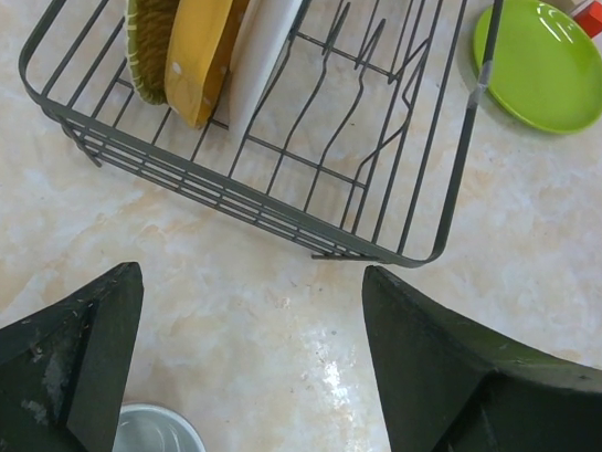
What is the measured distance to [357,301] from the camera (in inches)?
14.74

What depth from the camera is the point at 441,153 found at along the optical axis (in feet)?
1.438

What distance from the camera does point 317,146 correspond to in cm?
40.0

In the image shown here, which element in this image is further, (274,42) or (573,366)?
(274,42)

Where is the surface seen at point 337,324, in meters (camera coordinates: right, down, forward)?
(0.026, 0.074, 0.364)

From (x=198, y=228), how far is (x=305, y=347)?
11.7 cm

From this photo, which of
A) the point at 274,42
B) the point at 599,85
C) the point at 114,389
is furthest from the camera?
the point at 599,85

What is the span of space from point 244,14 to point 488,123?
1.019ft

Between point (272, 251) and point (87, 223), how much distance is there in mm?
136

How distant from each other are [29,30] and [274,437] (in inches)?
13.94

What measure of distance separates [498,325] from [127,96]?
350 millimetres

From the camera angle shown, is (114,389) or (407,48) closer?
(114,389)

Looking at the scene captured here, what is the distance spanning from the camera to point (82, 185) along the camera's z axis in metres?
0.329

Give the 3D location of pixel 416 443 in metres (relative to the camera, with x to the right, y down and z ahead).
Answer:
(0.024, 0.046, 0.105)

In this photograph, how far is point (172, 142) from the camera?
35.9 cm

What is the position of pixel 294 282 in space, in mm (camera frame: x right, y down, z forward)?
(-6, 42, 362)

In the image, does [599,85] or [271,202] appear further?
[599,85]

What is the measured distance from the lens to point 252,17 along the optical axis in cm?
23.3

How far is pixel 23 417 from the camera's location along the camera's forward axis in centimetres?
7.0

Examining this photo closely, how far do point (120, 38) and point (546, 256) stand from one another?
409 millimetres

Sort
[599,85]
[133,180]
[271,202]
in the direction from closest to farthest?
[271,202] < [133,180] < [599,85]

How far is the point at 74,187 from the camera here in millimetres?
327

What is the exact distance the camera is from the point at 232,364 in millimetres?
331
